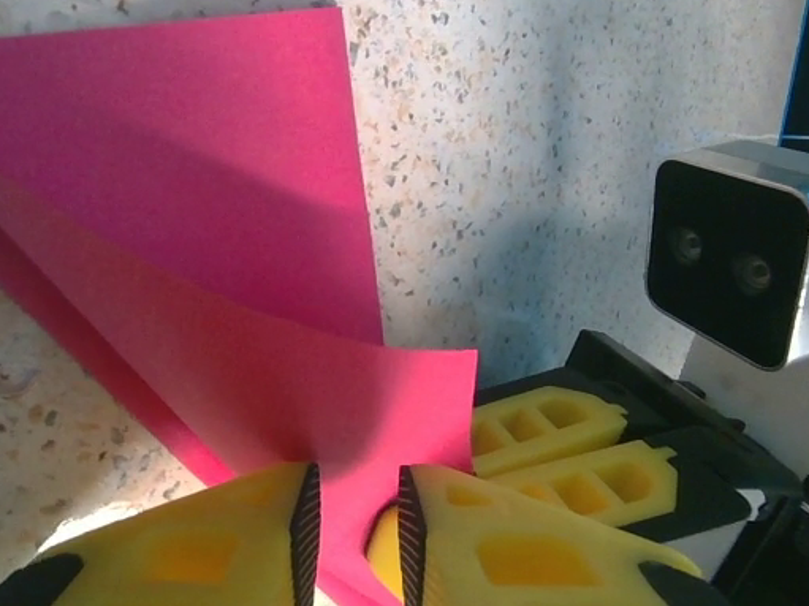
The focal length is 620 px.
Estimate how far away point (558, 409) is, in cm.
14.8
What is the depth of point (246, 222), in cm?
10.3
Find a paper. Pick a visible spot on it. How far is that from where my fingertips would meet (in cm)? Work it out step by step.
Where the fingertips would meet: at (359, 492), depth ~ 9.3 cm
Paper: at (152, 181), depth ~ 8.8 cm
Ahead = object depth - fingertip depth = 8.8 - 9.3 = -0.5 cm
Right of the fingertips ~ -3.0 cm
Down from the fingertips ~ -4.7 cm
Distance = sqrt(ahead**2 + right**2 + down**2) = sqrt((-0.5)**2 + (-3.0)**2 + (-4.7)**2) = 5.6 cm
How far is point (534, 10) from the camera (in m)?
0.171
